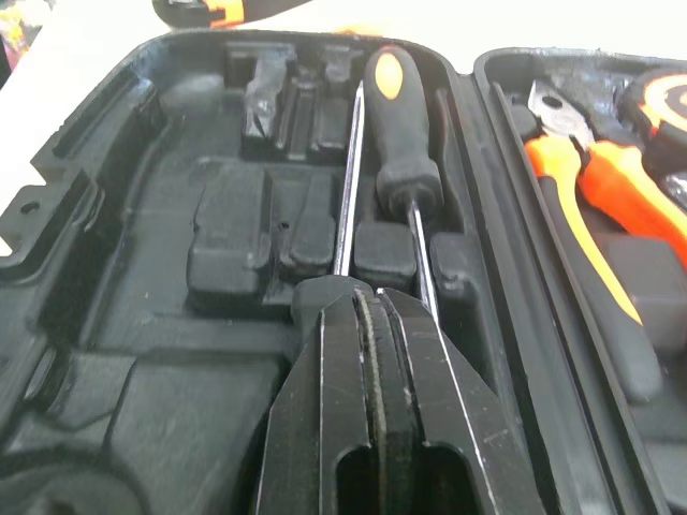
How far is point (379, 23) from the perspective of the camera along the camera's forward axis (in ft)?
0.97

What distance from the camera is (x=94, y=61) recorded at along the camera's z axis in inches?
9.62

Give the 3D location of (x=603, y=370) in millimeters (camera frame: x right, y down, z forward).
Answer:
(62, 27, 101)

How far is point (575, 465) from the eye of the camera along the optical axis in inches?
3.50

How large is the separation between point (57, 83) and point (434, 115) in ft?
0.67

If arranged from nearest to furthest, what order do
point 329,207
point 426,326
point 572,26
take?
point 426,326
point 329,207
point 572,26

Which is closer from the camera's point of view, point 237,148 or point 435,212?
point 435,212

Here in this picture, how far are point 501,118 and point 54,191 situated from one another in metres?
0.16

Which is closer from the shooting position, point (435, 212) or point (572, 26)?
point (435, 212)

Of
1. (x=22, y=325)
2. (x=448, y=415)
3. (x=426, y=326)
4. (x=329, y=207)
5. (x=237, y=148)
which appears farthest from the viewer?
(x=237, y=148)

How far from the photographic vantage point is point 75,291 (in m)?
0.12

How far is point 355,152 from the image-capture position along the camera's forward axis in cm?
16.0

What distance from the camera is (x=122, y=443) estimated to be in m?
0.09

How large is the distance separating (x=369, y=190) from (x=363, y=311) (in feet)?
0.23

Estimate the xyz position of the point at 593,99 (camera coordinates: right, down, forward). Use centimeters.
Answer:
(11.4, -7.4, 19.5)

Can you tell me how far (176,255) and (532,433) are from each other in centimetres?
11.8

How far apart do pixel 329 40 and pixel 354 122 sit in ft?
0.20

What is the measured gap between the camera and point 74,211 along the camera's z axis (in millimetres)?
130

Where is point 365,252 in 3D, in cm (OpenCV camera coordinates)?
(0.6, -0.2, 12.9)

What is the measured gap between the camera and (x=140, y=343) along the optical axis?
12.1 cm

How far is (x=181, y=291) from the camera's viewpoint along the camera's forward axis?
134 mm

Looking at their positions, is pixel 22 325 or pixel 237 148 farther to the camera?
pixel 237 148

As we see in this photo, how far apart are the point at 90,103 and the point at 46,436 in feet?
0.39
